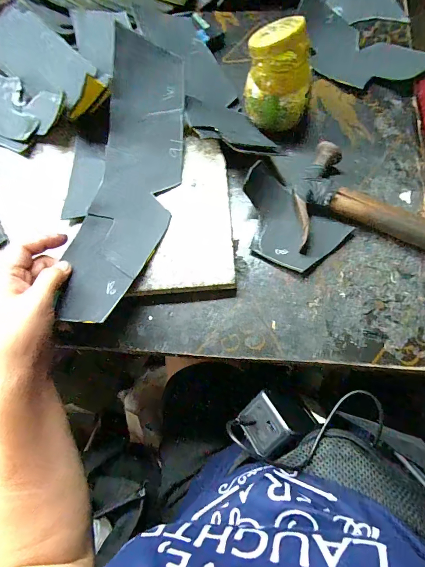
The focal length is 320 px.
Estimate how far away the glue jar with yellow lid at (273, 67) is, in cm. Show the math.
Opposite edges: (279, 18), (279, 132)
Real size ≈ 12.3 cm
Size in the image = 132 − 18 = 114 px
Distance = focal length × real size / size in the image = 320 × 12.3 / 114 = 34.5 cm
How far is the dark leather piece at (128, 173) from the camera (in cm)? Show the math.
Opposite edges: (159, 47), (95, 323)
Real size ≈ 30.0 cm
Size in the image = √((159 − 95)² + (323 − 47)²) = 283 px
Distance = focal length × real size / size in the image = 320 × 30.0 / 283 = 33.9 cm
